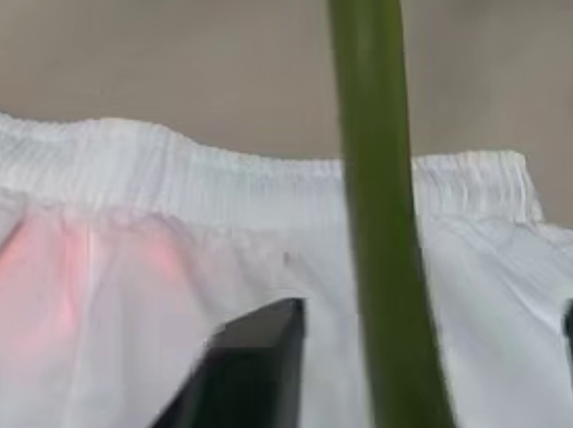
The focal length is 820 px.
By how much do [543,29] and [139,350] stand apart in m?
0.203

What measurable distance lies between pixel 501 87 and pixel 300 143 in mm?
81

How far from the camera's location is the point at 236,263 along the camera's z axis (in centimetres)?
21.9

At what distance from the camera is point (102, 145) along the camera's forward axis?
0.771 ft

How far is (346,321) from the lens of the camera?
213 millimetres

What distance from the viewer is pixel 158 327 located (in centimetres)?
20.5

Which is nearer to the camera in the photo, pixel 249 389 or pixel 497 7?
pixel 249 389

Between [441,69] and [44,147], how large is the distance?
0.139 meters

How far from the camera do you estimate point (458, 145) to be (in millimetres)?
270

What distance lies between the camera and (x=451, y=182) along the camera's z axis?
242mm

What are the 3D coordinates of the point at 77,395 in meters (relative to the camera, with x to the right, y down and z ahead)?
(-0.049, 0.043, 0.192)

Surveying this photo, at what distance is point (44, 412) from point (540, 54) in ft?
0.712

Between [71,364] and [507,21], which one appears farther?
[507,21]

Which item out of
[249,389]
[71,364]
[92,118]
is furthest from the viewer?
[92,118]

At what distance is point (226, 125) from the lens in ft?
0.856

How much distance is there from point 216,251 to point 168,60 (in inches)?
3.24

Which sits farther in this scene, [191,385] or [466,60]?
[466,60]

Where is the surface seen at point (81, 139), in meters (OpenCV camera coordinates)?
(-0.057, -0.021, 0.236)

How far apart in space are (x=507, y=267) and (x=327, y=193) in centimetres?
5.6

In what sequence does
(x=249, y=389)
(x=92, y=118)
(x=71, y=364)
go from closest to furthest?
1. (x=249, y=389)
2. (x=71, y=364)
3. (x=92, y=118)

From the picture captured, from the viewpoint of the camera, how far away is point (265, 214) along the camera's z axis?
23.0 cm

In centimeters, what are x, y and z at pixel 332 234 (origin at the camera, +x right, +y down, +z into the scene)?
(1.3, 0.6, 22.8)

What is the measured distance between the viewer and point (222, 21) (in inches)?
11.37
